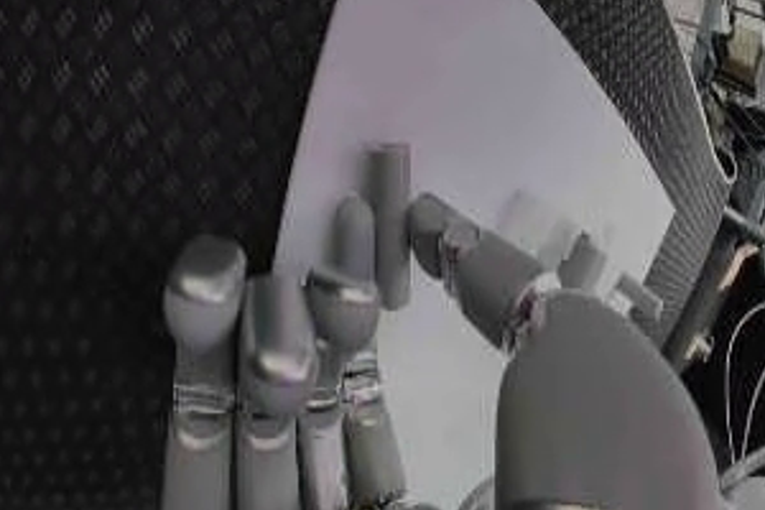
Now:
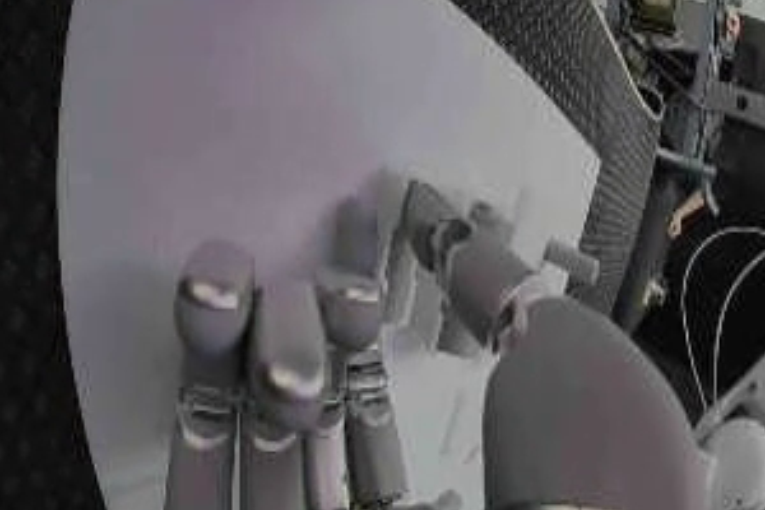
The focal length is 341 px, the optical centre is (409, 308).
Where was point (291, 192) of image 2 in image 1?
[455, 185]
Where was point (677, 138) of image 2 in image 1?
[744, 200]
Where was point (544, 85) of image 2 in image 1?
[638, 137]
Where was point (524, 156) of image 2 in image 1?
[613, 195]
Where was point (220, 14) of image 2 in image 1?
[433, 35]
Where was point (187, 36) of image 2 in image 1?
[408, 45]
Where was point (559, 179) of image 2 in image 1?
[637, 220]
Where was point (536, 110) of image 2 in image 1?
[629, 158]
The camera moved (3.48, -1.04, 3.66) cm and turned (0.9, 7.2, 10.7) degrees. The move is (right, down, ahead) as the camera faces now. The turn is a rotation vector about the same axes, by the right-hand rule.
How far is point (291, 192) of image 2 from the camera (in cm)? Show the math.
In image 1: (455, 185)
Lens distortion: too large to triangulate
Estimated depth ≈ 11.3 cm
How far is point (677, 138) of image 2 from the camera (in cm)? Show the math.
In image 1: (744, 200)
Lens distortion: too large to triangulate
Estimated depth ≈ 90.1 cm
